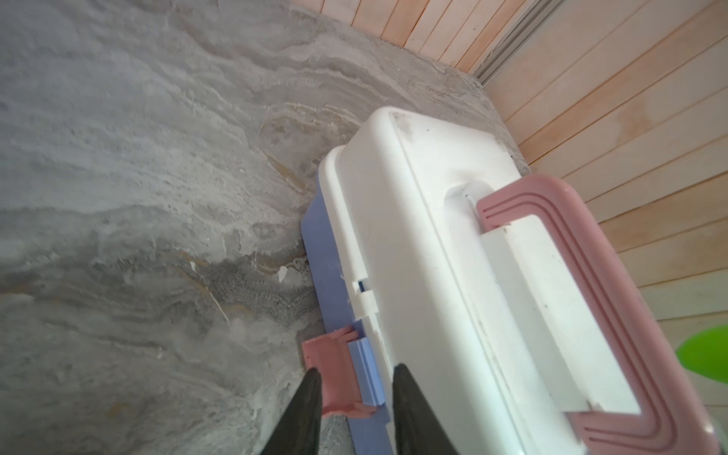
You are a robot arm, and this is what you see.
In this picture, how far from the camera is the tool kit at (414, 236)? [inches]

Maybe 4.7in.

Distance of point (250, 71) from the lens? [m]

Approximately 0.280m.

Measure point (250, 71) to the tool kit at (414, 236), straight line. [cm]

About 27.3cm apart.

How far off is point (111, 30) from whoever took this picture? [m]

Roughly 0.219m from the viewpoint.

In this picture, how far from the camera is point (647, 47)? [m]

0.484m.

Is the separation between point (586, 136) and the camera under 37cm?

No.

